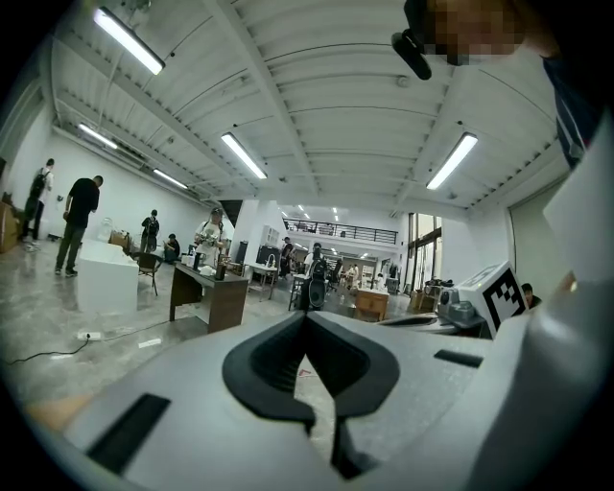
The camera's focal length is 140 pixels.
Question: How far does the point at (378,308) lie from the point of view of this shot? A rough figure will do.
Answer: 95 in or so.

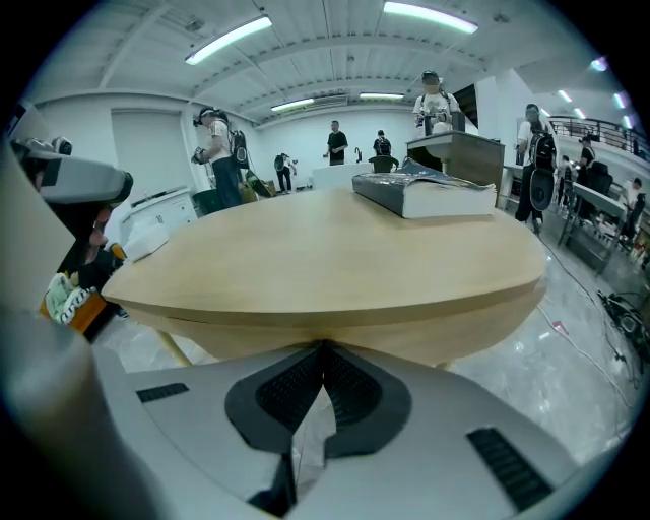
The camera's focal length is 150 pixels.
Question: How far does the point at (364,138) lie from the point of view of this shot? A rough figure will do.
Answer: 154 in or so.

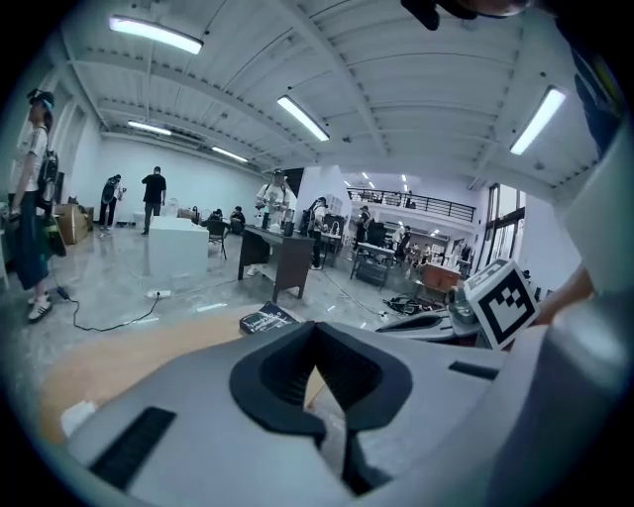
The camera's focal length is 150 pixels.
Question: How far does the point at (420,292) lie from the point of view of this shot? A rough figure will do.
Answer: 95 in or so.

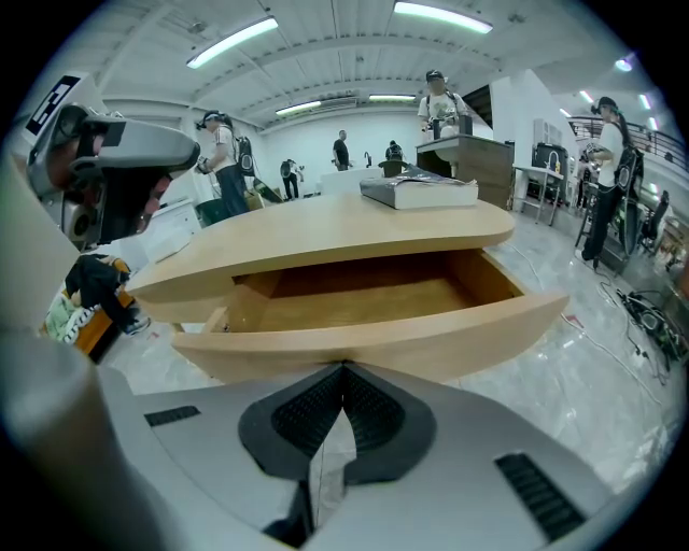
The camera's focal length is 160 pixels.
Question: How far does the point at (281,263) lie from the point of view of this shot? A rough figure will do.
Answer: 6 in or so.

